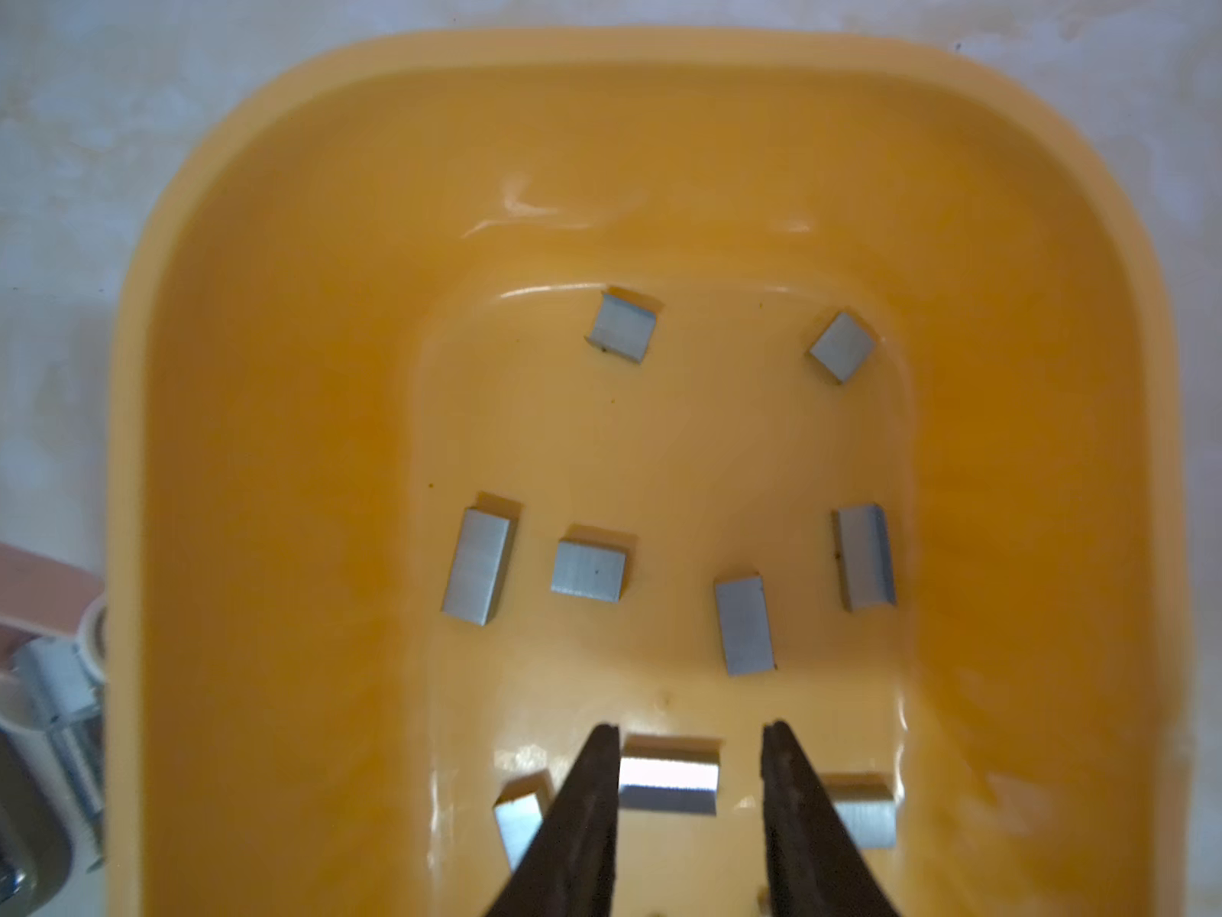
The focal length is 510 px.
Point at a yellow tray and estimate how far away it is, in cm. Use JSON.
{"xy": [383, 141], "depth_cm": 8.8}
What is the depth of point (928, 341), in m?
0.13
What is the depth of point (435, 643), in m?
0.14
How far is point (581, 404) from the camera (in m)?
0.14
